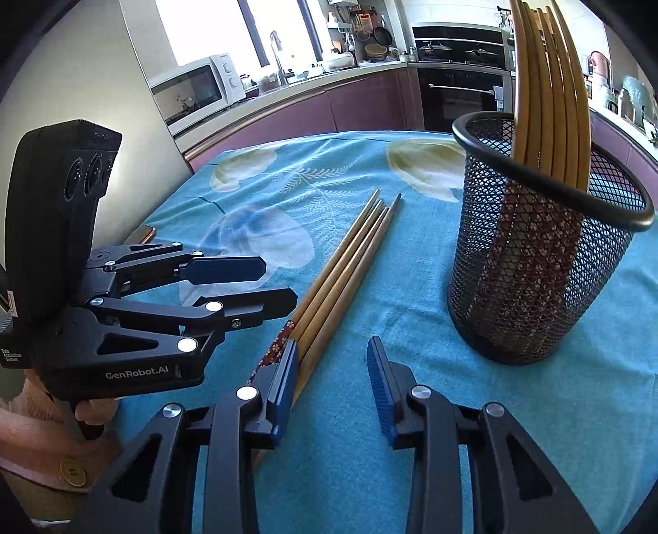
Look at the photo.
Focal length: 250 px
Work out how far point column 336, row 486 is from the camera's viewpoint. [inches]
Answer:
~3.4 inches
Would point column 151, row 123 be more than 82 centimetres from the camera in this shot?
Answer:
no
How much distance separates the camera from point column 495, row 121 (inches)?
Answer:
~3.1 inches
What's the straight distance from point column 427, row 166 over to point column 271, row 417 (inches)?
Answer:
~10.2 inches
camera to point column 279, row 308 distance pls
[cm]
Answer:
~13.4 centimetres
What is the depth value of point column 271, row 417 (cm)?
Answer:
~7.1 centimetres
